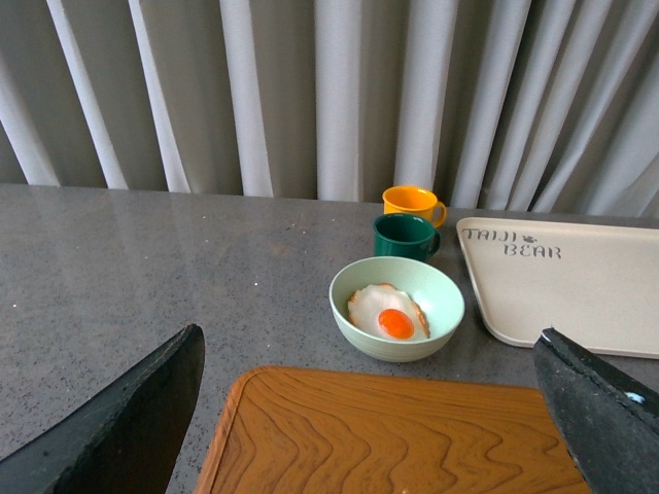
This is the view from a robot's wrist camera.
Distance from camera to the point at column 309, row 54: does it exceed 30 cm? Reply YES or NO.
YES
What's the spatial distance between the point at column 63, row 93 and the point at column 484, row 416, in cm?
about 75.4 cm
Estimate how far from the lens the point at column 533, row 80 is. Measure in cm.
about 54.8 cm
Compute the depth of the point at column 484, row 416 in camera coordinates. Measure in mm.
about 331 mm
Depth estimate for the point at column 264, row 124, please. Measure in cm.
about 61.5 cm
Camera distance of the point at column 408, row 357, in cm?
about 35.8 cm
